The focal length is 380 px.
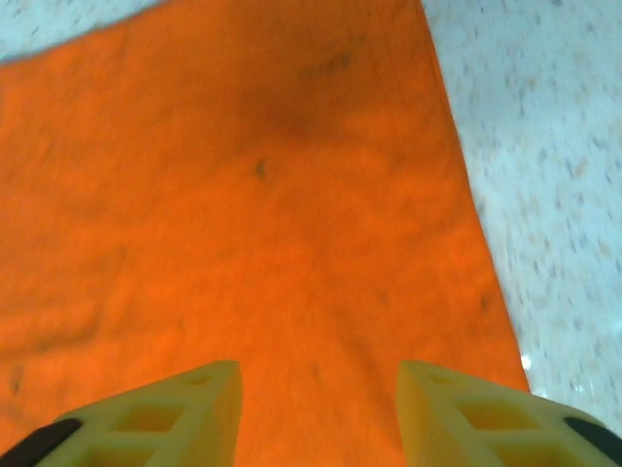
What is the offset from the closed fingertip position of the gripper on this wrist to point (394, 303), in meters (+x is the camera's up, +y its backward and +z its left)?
(0.007, -0.067, -0.033)

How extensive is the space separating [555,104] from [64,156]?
0.202 m

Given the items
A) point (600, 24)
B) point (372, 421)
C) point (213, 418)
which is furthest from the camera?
point (372, 421)

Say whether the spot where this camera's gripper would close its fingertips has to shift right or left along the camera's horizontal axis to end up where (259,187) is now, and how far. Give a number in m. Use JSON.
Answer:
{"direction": "left", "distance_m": 0.023}

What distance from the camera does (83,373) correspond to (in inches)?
7.28

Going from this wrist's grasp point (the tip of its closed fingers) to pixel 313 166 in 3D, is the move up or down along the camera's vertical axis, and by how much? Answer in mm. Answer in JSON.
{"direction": "up", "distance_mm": 63}

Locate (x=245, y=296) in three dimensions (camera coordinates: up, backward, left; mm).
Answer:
(-26, -167, 29)

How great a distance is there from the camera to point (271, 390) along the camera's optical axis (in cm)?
17.4

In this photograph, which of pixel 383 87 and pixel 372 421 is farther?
pixel 372 421

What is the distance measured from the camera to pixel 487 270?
0.152m

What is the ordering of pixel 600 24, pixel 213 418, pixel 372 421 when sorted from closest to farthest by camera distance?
pixel 213 418, pixel 600 24, pixel 372 421

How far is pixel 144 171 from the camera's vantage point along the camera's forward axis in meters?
0.163

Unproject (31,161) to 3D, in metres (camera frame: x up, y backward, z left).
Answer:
(0.034, -0.169, 0.126)

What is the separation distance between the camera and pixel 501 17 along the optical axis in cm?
13.7

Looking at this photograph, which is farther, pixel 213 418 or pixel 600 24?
pixel 600 24

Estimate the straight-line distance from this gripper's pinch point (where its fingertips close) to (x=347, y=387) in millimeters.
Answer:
83

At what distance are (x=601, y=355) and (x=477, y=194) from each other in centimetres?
8.4

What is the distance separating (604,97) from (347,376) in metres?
0.148

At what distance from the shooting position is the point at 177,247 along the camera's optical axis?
0.167m

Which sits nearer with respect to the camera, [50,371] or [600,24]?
[600,24]

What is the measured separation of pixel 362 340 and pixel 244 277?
5.8cm

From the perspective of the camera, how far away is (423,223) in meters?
0.152

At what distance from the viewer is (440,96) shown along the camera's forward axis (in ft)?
0.470

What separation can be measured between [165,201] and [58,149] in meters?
0.054

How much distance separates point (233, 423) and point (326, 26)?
137 mm

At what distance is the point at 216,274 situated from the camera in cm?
16.7

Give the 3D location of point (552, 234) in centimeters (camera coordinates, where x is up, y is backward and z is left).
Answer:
(0.1, -14.8, -9.4)
